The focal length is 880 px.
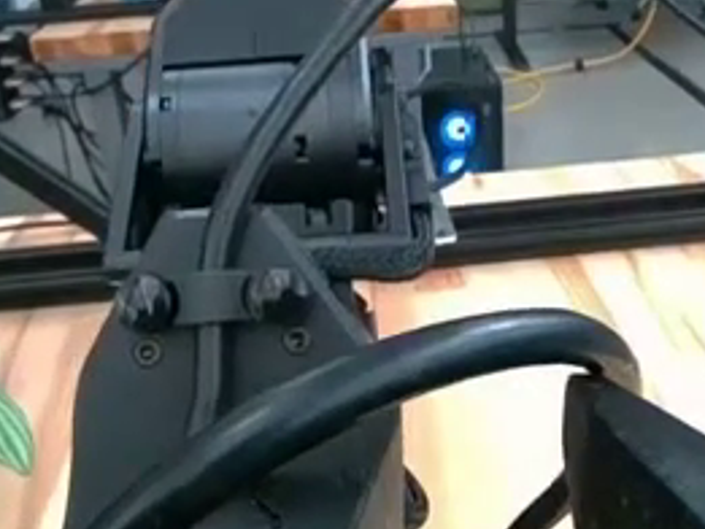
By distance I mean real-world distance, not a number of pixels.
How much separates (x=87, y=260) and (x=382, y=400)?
66.0 cm

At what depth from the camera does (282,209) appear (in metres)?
0.223

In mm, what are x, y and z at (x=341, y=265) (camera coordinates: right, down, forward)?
(-2, 0, 214)

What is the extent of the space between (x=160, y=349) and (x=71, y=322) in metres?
0.523

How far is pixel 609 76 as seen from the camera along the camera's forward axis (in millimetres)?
3997

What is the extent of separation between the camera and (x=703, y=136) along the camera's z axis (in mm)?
3249

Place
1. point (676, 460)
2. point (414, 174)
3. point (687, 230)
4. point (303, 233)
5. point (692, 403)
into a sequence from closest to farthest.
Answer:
point (676, 460) → point (303, 233) → point (414, 174) → point (692, 403) → point (687, 230)

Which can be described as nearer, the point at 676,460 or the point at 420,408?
the point at 676,460

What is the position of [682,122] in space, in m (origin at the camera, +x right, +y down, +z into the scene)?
(1.310, -0.562, 3.414)

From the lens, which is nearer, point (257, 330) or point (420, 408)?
point (257, 330)

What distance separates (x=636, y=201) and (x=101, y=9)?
1.302 meters

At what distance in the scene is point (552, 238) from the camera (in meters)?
0.681

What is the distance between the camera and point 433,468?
1.566ft

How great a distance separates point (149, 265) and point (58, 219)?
2.236 feet

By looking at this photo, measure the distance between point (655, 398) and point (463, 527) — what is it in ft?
0.507

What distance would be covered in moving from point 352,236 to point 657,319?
1.387ft

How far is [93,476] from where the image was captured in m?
0.162

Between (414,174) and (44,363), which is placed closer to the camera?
(414,174)

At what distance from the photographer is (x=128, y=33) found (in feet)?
5.298

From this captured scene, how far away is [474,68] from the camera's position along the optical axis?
2.563 metres

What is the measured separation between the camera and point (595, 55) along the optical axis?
431.5cm

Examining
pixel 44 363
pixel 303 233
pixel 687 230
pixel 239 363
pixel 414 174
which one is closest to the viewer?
pixel 239 363

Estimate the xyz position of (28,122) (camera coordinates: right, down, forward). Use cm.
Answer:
(-64.0, -28.1, 180.3)
